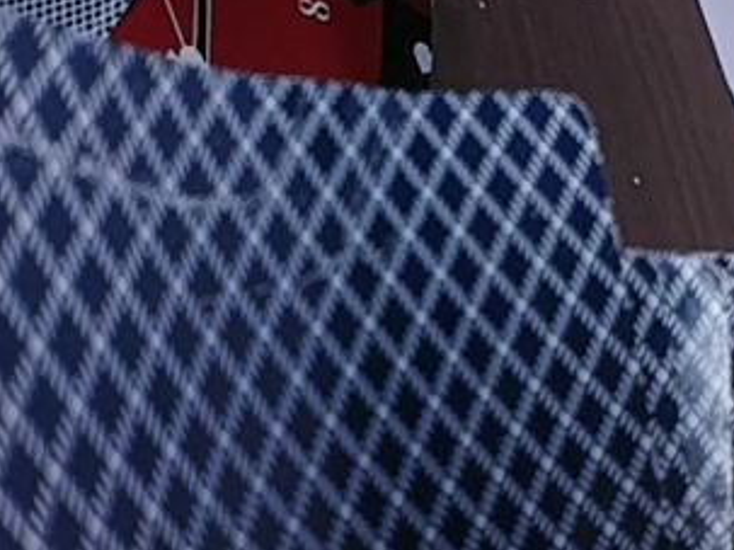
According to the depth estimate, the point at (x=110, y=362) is 1.8 in from the camera.
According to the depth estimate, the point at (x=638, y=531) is 2.3 in from the camera.
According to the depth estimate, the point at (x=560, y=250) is 2.4 in from the camera.
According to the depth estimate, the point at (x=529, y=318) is 2.3 in from the camera.
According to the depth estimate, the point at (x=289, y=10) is 12.3 in from the camera.
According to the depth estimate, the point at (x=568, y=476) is 2.3 in from the camera.
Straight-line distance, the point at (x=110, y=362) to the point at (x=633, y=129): 16.3 in.
